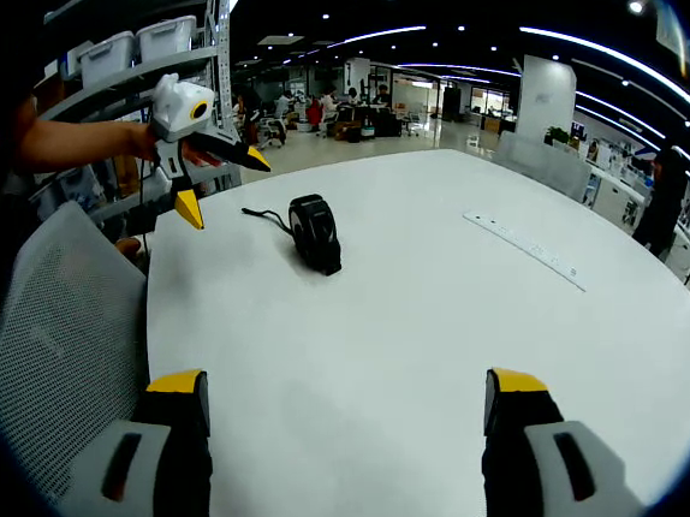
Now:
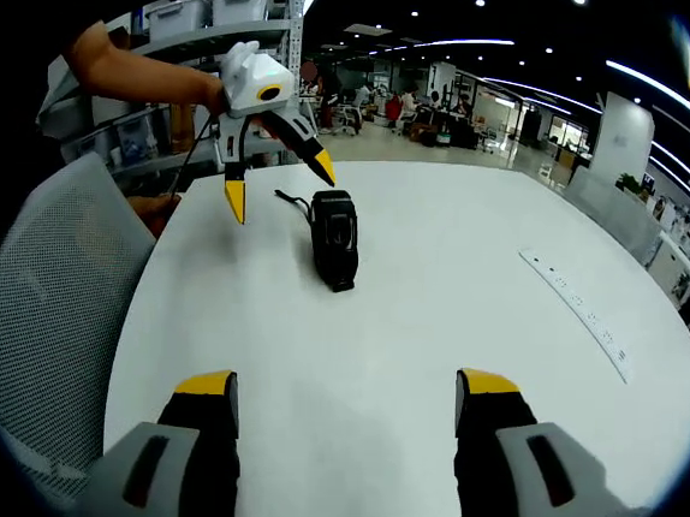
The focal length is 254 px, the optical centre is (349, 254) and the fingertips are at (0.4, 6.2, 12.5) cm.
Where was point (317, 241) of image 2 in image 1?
[301, 240]
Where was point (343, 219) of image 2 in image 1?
[323, 215]
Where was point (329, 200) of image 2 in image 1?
[307, 203]
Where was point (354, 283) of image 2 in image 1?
[341, 265]
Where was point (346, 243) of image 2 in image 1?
[329, 234]
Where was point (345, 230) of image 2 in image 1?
[328, 223]
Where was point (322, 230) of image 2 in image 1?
[308, 228]
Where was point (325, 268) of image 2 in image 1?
[314, 259]
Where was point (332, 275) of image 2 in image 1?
[322, 263]
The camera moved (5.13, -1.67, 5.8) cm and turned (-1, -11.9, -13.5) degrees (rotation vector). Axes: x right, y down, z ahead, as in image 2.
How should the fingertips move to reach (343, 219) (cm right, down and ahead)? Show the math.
Same point in image 1: (323, 215)
Lens distortion: small
With the camera's turn undone = (323, 215) rotated by (1, 11.9, 13.5) degrees = (386, 212)
Shift in x = 386 − 343 = 43 px
Pixels from centre = 386 − 349 = 37 px
Depth = (focal length × move right − pixels from centre × move ahead) ÷ shift = (254 × 5.13 − 37 × 5.8) ÷ 43 = (1303.02 − 214.6) ÷ 43 = 1088.42 ÷ 43 = 25.3 cm
Right of the camera = (x − centre x) × depth ÷ focal length = (343 − 349) × 25.3 ÷ 254 = -0.6 cm
Down from the camera = (y − centre y) × depth ÷ focal length = (219 − 254) × 25.3 ÷ 254 = -3.5 cm
Offset = (right, down, depth) − fingertips = (-0.6, -3.5, 25.3) − (0.4, 6.2, 12.5) = (-1.0, -9.7, 12.8) cm
Would closing now pinch that exact spot? no
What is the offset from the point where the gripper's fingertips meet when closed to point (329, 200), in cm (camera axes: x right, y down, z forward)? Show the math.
Same point in image 1: (307, 203)
Lens distortion: small
With the camera's turn undone = (307, 203) rotated by (1, 11.9, 13.5) degrees = (373, 197)
Shift in x = 373 − 329 = 44 px
Pixels from centre = 373 − 349 = 24 px
Depth = (focal length × move right − pixels from centre × move ahead) ÷ shift = (254 × 5.13 − 24 × 5.8) ÷ 44 = (1303.02 − 139.2) ÷ 44 = 1163.82 ÷ 44 = 26.5 cm
Right of the camera ≈ -2.0 cm
Down from the camera ≈ -5.8 cm
Offset = (right, down, depth) − fingertips = (-2.0, -5.8, 26.5) − (0.4, 6.2, 12.5) = (-2.4, -12.0, 14.0) cm
Would closing now pinch that exact spot? no
